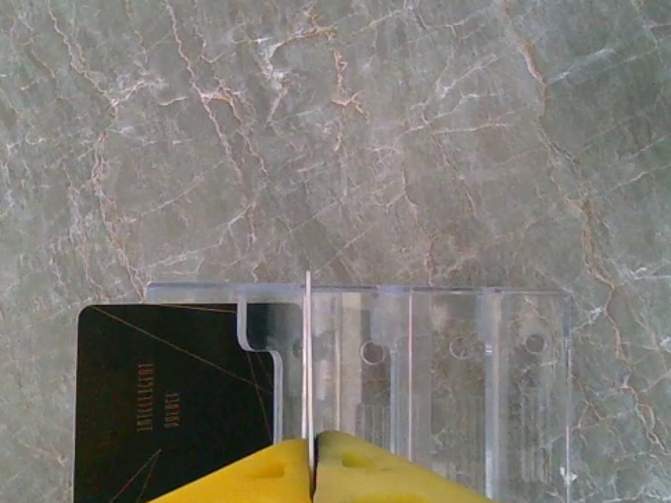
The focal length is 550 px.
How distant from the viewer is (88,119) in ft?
0.791

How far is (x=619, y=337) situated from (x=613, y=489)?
5.1 centimetres

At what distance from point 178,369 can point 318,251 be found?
101mm

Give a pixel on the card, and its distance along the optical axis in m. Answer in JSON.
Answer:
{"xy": [173, 406], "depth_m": 0.118}

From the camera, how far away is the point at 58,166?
0.798 feet

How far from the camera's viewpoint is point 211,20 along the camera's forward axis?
0.753ft

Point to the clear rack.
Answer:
[462, 387]

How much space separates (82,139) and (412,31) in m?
0.150

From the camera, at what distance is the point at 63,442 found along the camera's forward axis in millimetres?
233

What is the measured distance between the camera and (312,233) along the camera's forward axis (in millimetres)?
213

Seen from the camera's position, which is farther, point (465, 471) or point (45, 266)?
point (45, 266)

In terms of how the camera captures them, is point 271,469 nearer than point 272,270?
Yes

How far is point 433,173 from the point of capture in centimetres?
20.3

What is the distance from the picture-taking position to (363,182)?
209mm

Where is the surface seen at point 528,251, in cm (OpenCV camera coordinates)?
(6.8, 0.0, 19.4)

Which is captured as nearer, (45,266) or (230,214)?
(230,214)

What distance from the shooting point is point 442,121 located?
0.204 metres

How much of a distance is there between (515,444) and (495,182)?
9.2 centimetres

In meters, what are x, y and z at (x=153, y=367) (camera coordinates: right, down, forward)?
(-0.039, 0.025, 0.116)
